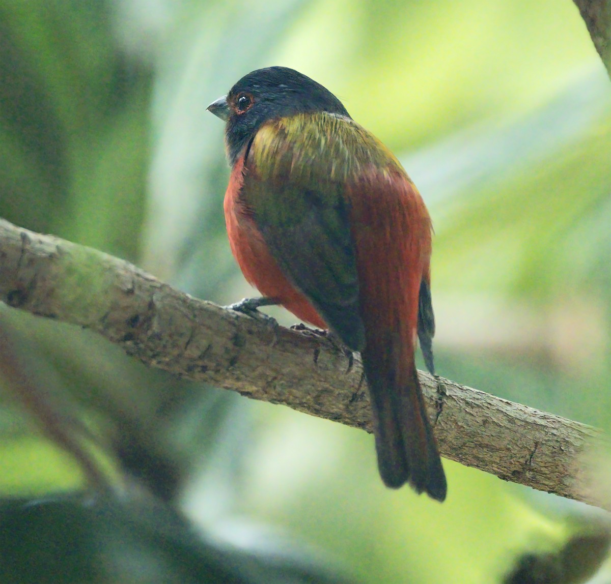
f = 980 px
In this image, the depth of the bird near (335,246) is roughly twenty-four centimetres.
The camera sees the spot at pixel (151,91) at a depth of twenty-five centimetres.
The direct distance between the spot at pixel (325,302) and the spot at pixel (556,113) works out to ten centimetres.
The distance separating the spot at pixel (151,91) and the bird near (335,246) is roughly six centimetres.
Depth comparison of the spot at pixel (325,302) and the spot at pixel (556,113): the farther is the spot at pixel (556,113).
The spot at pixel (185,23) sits twenty-six centimetres from the camera.
